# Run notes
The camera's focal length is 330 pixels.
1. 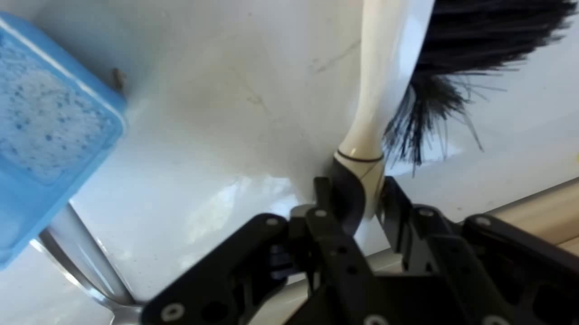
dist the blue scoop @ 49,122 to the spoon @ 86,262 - 0.076 meters
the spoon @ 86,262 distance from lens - 0.167 meters
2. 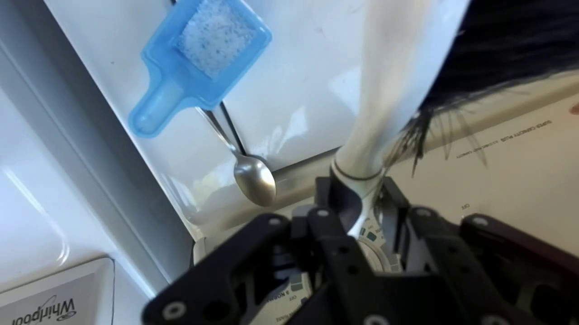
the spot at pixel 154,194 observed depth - 0.421 meters
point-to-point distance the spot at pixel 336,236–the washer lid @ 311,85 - 0.212 meters
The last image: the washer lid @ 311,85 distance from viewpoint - 0.299 meters
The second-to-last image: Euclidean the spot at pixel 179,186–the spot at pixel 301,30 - 0.091 meters
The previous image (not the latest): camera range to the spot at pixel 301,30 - 0.141 meters
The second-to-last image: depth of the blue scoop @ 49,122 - 0.131 meters
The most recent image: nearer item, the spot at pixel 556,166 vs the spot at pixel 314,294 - the spot at pixel 314,294
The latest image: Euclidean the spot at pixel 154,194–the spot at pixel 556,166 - 0.431 meters
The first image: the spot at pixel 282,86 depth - 0.150 meters
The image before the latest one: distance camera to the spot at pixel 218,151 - 0.157 meters
